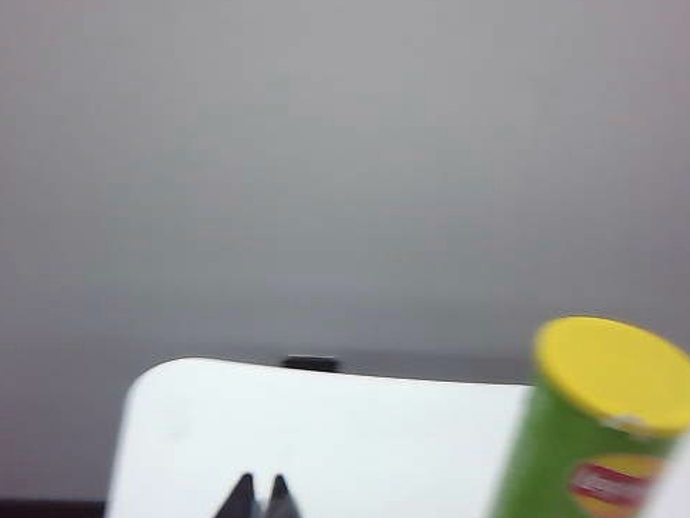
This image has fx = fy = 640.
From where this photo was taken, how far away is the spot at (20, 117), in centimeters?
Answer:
The camera is 74.6 centimeters from the spot at (20, 117).
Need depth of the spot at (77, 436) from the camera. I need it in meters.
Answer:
The camera is 1.033 meters from the spot at (77, 436).
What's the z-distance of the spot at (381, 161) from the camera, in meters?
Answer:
It's about 0.824 meters away.
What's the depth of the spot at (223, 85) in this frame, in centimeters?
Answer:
Roughly 75.1 centimeters from the viewpoint.
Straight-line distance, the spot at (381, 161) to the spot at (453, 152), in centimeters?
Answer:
Around 9.4 centimeters, point to point.
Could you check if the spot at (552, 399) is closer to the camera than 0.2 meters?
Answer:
Nope
